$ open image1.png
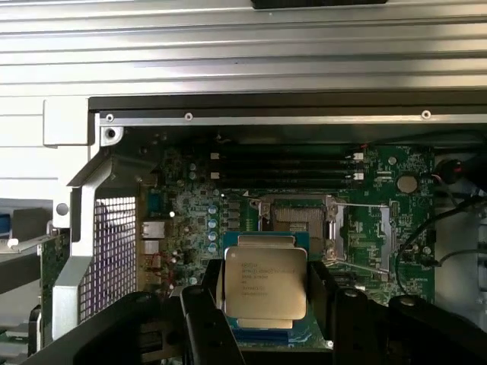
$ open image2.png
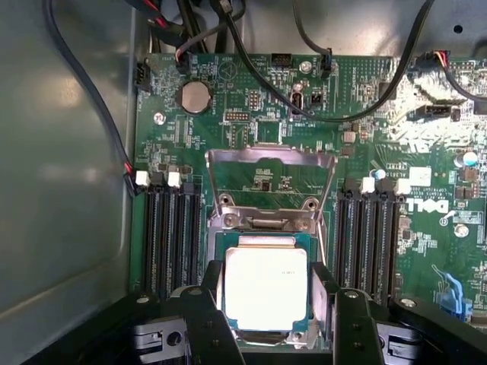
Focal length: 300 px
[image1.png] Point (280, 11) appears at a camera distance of 35 cm.
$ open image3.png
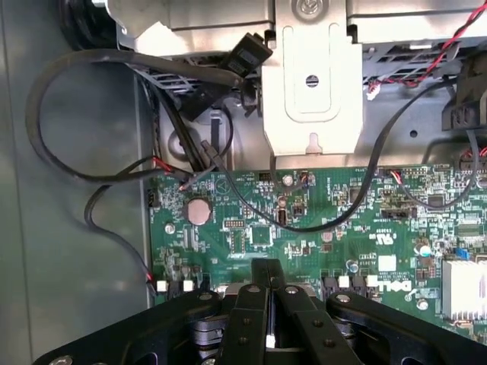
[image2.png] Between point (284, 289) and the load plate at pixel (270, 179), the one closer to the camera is point (284, 289).
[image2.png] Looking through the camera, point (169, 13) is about 22 cm away.
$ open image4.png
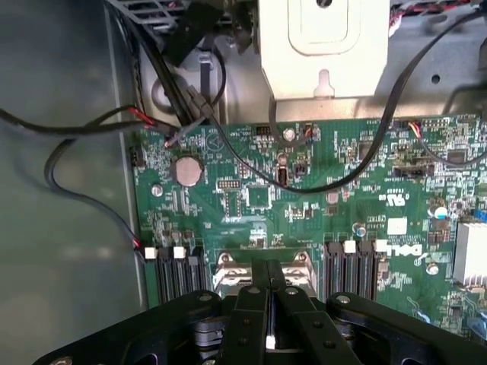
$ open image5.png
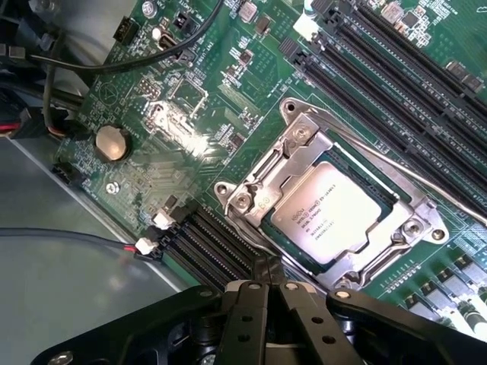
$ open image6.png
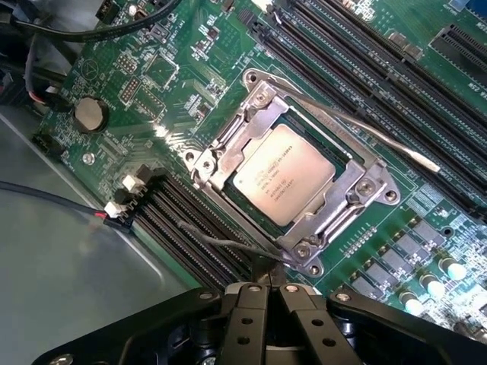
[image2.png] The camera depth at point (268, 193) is 20 cm.
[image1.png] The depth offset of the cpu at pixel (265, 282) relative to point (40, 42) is -24 cm.
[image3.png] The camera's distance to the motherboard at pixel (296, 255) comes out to 23 cm.
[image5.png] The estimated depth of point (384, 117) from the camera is 14 cm.
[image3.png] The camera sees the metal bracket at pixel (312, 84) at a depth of 15 cm.
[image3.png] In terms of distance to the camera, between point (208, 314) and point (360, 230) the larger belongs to point (360, 230).
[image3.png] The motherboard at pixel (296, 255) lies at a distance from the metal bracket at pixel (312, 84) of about 14 cm.
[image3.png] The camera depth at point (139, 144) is 23 cm.
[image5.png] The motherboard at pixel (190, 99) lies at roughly 16 cm from the camera.
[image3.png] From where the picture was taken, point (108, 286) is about 18 cm away.
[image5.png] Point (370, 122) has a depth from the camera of 14 cm.
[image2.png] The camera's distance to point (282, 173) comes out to 19 cm.
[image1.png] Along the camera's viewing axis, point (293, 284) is 14 cm out.
